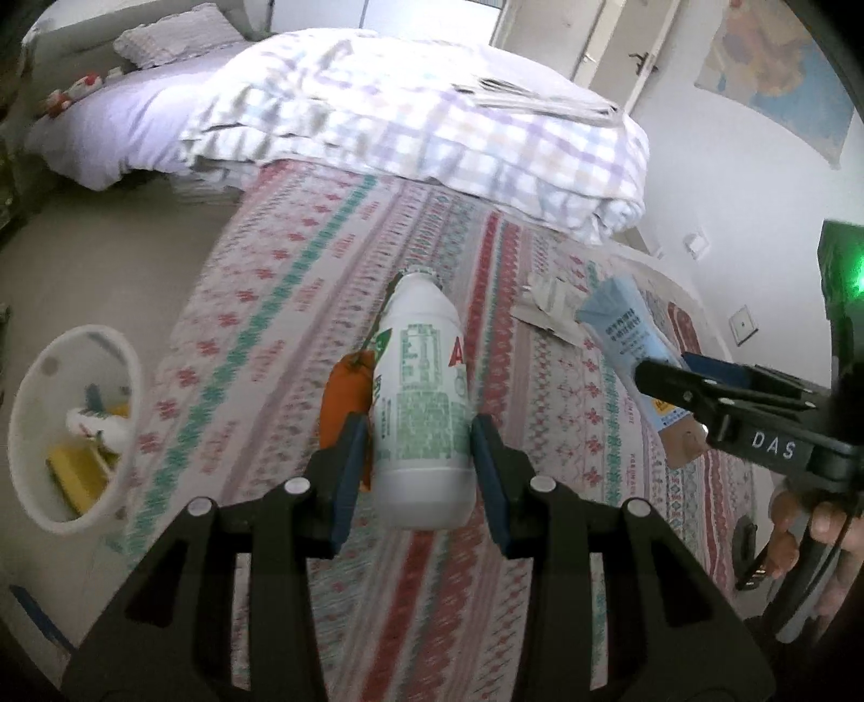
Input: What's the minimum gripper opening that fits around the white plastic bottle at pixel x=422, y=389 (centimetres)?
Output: Around 3.7 cm, I'd say.
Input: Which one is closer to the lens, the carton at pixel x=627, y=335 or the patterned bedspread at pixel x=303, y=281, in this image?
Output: The carton, it seems.
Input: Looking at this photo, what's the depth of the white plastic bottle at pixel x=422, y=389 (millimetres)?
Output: The depth is 120 mm.
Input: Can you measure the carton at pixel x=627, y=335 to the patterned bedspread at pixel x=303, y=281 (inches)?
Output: About 9.7 in, straight-line.
